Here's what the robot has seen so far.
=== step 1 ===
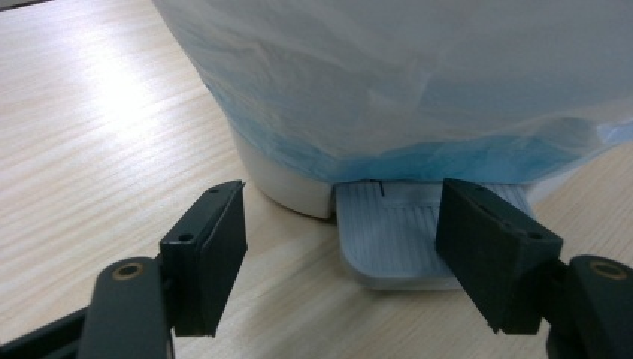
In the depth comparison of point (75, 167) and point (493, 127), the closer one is point (493, 127).
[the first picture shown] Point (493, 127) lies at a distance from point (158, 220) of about 13.8cm.
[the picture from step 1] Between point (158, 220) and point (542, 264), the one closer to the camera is point (542, 264).
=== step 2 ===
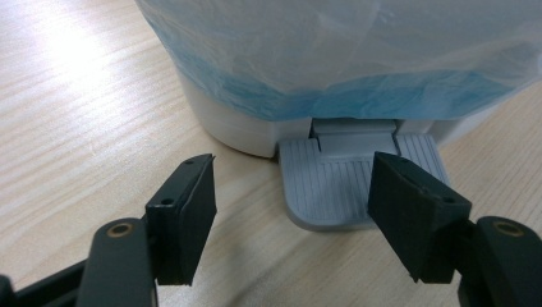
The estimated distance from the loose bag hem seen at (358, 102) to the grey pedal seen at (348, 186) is 3.7cm.
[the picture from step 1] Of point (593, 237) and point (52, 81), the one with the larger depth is point (52, 81).
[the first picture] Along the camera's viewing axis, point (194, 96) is 21.0cm out.
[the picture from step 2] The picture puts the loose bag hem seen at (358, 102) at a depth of 9.7cm.
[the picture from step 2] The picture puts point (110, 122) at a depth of 14.9cm.
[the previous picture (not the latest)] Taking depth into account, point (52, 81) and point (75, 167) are 9.8cm apart.
